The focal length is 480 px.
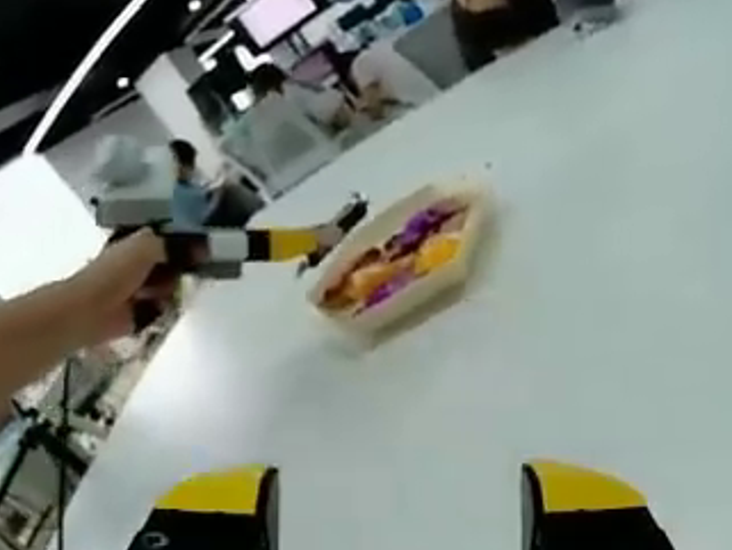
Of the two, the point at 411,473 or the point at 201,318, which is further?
the point at 201,318

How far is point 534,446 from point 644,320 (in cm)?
9.7

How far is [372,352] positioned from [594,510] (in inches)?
13.41

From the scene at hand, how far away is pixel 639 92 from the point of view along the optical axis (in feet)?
1.487

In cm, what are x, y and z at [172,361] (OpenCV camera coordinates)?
(-34.1, 15.5, 79.4)

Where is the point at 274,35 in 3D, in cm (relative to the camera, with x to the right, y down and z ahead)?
(-58.9, -147.5, 270.5)

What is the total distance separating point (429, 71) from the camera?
132.7 centimetres

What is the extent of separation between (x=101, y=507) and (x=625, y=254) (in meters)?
0.664

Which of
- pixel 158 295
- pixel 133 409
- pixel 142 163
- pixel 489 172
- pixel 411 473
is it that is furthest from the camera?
pixel 133 409

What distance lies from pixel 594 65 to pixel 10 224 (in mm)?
5288

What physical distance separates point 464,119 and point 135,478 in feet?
2.445

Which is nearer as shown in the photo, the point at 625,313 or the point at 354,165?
the point at 625,313

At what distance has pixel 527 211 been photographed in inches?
16.88

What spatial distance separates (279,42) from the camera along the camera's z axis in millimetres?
2727

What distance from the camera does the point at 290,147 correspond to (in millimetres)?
2035

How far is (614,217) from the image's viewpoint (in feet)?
1.099

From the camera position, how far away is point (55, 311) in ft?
1.003

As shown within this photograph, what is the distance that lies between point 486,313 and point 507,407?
0.098 metres

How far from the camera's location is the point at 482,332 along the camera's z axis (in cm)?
34.4

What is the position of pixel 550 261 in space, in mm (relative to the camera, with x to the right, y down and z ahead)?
(141, -9, 351)

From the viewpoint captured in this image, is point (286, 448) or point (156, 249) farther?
point (286, 448)

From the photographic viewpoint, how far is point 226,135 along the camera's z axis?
2.008 m

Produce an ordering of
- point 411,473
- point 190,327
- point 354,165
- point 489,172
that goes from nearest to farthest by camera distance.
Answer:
point 411,473
point 489,172
point 190,327
point 354,165
